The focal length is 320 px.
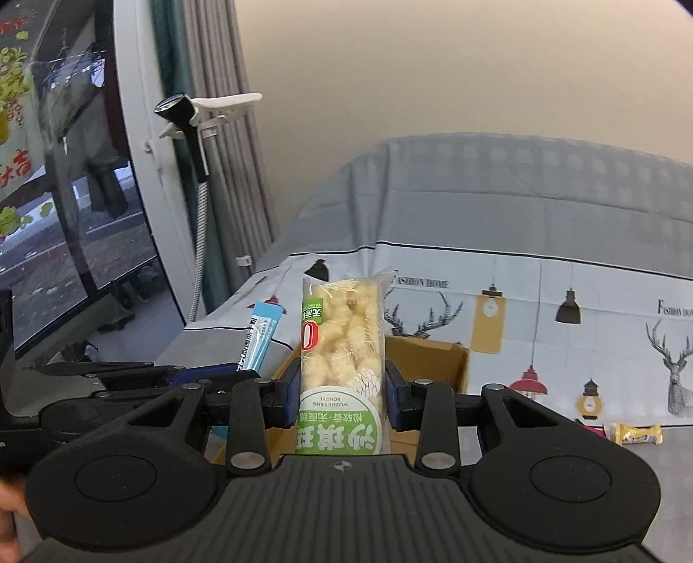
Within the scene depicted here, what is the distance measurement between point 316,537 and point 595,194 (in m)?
0.738

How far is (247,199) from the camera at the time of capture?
104.6 centimetres

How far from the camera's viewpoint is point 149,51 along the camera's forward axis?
728 millimetres

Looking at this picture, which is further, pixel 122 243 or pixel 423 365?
pixel 122 243

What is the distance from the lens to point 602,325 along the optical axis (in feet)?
1.586

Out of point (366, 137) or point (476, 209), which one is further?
point (366, 137)

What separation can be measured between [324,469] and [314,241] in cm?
76.5

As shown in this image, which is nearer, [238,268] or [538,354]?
[538,354]

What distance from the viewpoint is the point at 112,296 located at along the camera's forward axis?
6.820ft

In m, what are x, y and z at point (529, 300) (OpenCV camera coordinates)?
(0.357, 0.018, 0.551)

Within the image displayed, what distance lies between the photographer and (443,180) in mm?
655

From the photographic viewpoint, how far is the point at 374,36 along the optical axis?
2.275ft

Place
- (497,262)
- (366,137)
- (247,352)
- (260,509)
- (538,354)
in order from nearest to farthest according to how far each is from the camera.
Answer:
(260,509), (247,352), (538,354), (497,262), (366,137)

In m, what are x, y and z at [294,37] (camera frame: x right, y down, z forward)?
(-0.159, -0.810, 0.794)

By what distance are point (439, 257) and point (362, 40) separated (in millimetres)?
660

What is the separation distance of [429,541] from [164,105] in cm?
88.8

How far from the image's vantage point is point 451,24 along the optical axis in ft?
1.922

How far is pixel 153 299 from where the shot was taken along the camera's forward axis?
2.240 metres

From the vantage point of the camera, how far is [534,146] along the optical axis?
56.1 cm

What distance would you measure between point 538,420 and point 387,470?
0.047m

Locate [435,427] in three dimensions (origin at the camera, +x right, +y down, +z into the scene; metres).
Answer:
(0.022, 0.033, 0.071)

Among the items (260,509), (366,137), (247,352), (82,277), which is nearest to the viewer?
(260,509)

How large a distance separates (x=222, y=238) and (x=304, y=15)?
0.776m
